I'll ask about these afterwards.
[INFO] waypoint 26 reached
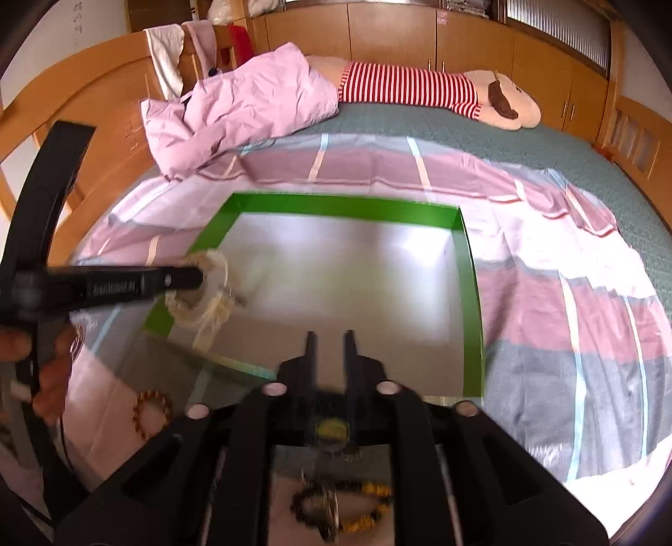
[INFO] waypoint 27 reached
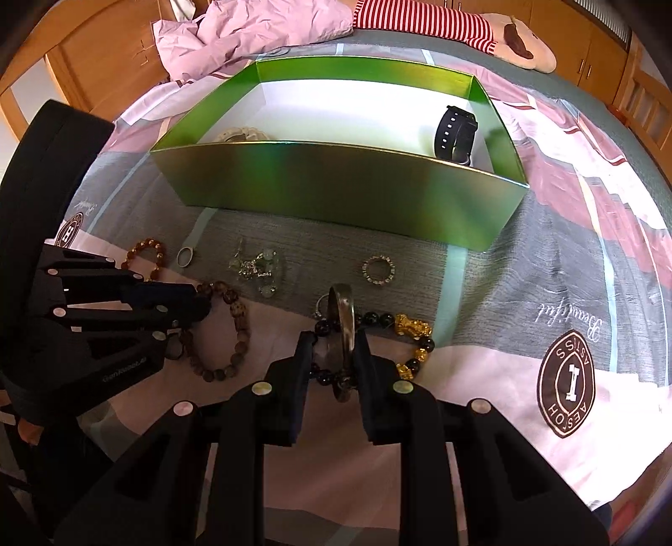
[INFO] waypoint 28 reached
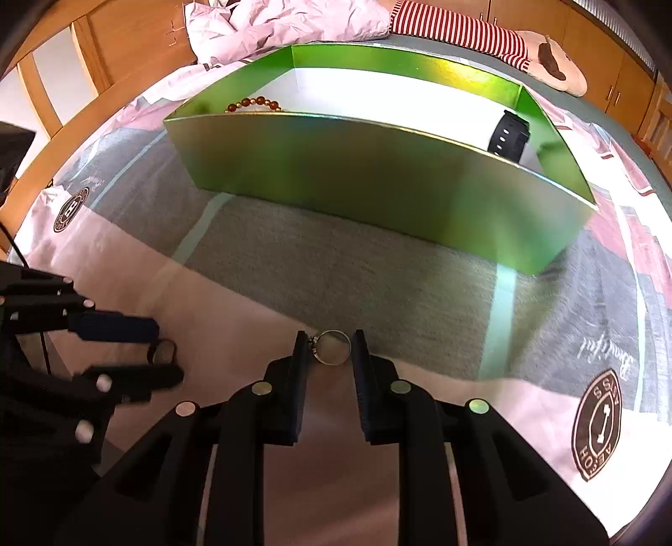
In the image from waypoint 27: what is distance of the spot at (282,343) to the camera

~15.5 centimeters

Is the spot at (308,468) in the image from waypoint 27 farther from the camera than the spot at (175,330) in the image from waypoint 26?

no

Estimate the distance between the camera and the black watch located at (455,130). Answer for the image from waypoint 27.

~16.3 centimeters

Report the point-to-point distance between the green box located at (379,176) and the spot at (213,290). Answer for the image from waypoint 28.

~11.4 centimeters

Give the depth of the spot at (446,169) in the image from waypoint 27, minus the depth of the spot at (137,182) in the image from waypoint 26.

-38.2 centimeters

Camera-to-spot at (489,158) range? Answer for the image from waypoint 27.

~17.0 centimeters

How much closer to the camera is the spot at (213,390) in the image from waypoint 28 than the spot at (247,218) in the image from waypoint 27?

8.7 centimeters

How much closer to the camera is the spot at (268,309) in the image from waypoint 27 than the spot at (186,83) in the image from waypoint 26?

41.3 centimeters

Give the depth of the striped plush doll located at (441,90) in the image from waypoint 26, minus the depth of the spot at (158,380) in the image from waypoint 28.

61.6 centimeters

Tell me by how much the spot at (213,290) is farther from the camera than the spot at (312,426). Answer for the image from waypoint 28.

~3.7 centimeters

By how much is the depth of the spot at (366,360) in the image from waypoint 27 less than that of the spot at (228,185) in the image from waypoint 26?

35.9 centimeters

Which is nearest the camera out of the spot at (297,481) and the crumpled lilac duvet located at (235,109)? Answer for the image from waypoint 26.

the spot at (297,481)

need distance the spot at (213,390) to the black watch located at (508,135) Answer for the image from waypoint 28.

~24.5 centimeters

